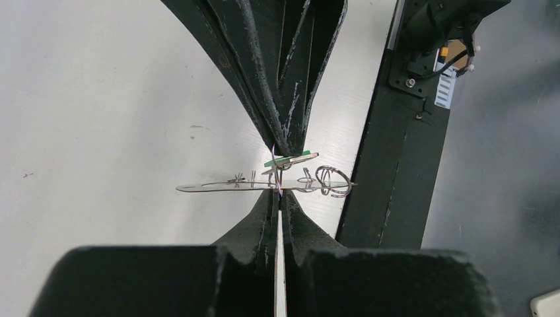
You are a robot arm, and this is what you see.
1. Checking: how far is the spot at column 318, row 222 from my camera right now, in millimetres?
Approximately 410 millimetres.
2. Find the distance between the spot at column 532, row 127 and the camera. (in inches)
19.0 inches from the camera.
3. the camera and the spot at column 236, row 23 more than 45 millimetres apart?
Yes
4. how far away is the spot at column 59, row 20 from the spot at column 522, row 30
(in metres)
Roughly 0.731 metres in a straight line.
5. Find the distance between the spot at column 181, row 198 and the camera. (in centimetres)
It's about 38.5 centimetres away.
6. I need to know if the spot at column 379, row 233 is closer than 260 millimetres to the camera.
No
